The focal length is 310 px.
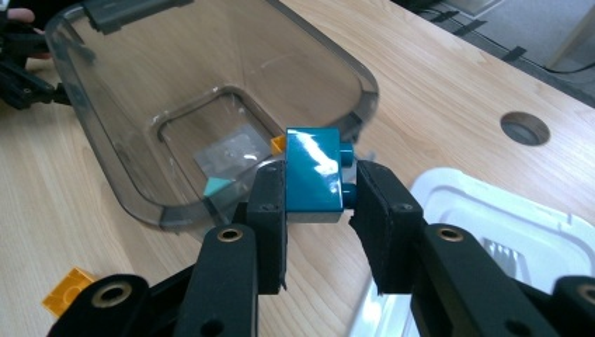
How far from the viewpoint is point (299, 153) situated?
0.10m

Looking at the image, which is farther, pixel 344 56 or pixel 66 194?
pixel 66 194

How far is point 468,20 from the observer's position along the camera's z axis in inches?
60.51

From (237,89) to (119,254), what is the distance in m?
0.22

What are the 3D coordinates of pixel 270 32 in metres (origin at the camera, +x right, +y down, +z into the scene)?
(-0.023, -0.117, 0.263)

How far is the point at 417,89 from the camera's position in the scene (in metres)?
0.37

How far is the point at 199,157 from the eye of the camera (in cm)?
31.7

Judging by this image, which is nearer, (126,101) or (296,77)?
(296,77)

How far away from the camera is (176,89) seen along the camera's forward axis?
0.35 meters

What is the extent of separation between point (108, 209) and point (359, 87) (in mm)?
256

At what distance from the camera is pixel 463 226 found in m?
0.26

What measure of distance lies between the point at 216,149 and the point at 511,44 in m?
1.66

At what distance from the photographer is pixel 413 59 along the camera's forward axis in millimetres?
397

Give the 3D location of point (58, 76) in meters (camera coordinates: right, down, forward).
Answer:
(-0.310, -0.119, 0.393)

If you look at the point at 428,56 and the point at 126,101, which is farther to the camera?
the point at 428,56

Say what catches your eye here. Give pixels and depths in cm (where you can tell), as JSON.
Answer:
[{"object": "teal brick", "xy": [313, 172], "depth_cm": 9.8}, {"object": "clear plastic container", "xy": [134, 106]}]

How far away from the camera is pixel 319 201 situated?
0.09m

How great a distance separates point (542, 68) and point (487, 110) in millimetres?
1356
